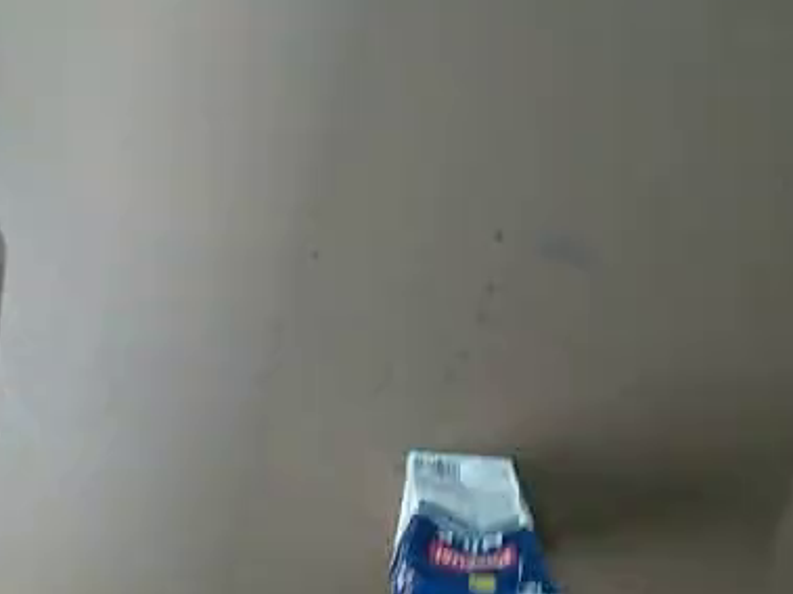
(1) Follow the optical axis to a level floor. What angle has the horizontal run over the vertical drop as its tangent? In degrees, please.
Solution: 4
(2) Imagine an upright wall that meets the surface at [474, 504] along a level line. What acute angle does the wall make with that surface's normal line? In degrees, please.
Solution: 85
